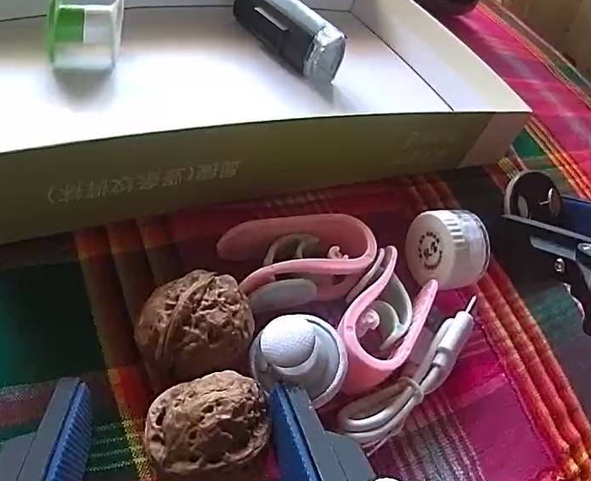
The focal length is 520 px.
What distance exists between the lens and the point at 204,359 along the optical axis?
11.8 centimetres

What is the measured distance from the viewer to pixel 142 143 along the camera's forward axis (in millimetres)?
132

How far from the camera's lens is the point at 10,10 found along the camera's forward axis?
204mm

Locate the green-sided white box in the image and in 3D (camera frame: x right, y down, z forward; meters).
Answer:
(228, 175), at (-0.021, -0.020, 0.160)

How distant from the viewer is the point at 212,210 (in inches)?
6.67

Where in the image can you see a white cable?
(405,386)

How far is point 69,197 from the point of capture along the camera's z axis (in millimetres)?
133

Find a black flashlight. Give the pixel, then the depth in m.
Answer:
[287, 27], 0.231 m

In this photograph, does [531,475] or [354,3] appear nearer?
[531,475]

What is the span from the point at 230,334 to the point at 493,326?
0.108 metres

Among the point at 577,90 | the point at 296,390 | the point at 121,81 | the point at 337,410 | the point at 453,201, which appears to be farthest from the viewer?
the point at 577,90

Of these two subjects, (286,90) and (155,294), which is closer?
(155,294)

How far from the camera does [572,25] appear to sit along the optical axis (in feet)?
2.691

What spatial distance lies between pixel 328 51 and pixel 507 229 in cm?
10.9

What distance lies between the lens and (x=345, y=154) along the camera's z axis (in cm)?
18.0

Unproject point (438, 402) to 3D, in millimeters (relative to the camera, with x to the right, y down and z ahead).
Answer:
(46, 49, 152)

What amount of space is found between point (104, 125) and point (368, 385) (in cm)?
12.9

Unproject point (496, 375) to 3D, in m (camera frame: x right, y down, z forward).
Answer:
(0.072, 0.045, 0.168)

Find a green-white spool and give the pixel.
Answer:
[86,27]

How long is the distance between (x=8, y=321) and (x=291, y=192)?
0.104 metres

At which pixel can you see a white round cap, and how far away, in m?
(447, 246), 0.165 m

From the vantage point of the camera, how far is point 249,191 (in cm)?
17.1
